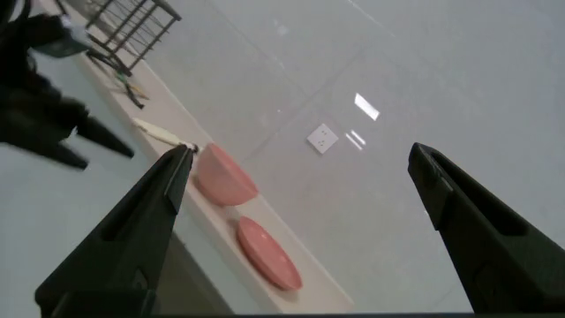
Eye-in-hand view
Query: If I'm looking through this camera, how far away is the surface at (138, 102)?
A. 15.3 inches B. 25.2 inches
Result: B
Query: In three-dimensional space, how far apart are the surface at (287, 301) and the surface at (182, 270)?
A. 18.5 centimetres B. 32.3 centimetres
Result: A
